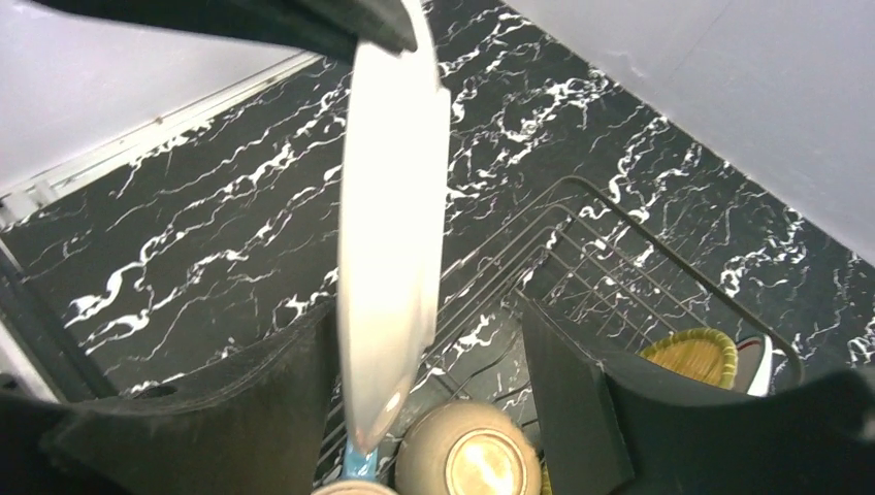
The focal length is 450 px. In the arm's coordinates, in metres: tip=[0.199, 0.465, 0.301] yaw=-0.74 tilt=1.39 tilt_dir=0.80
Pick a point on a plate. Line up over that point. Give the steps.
Plate: at (387, 258)
Going straight down, the gripper lands at: (432, 309)
Error right in the image ≈ -0.016 m
Error up in the image ≈ -0.001 m
Image right, in the arm's axes = (cos(yaw), sin(yaw)) = (cos(-0.74), sin(-0.74)) = (0.738, -0.674)
Image up, in the arm's axes = (-sin(yaw), cos(yaw)) = (0.674, 0.738)
Move = error right × image right + error up × image up = -0.016 × (0.738, -0.674) + (-0.001) × (0.674, 0.738) = (-0.012, 0.010) m
New position = tip + move = (0.199, 0.465) + (-0.012, 0.010) = (0.187, 0.475) m
Length of the move = √((-0.012)² + 0.010²) = 0.016 m
Lined up before the move (within 0.02 m)? 0.016 < 0.02, so yes
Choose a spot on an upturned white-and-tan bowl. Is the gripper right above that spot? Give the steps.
Upturned white-and-tan bowl: at (464, 454)
Going straight down, the gripper lands at: (432, 309)
Error right in the image ≈ 0.049 m
Error up in the image ≈ -0.027 m
Image right, in the arm's axes = (cos(yaw), sin(yaw)) = (cos(-0.74), sin(-0.74)) = (0.738, -0.674)
Image up, in the arm's axes = (-sin(yaw), cos(yaw)) = (0.674, 0.738)
Move = error right × image right + error up × image up = 0.049 × (0.738, -0.674) + (-0.027) × (0.674, 0.738) = (0.018, -0.053) m
New position = tip + move = (0.199, 0.465) + (0.018, -0.053) = (0.217, 0.412) m
Length of the move = √(0.018² + (-0.053)²) = 0.056 m
Lined up (within 0.02 m)? 0.056 ≥ 0.02, so no
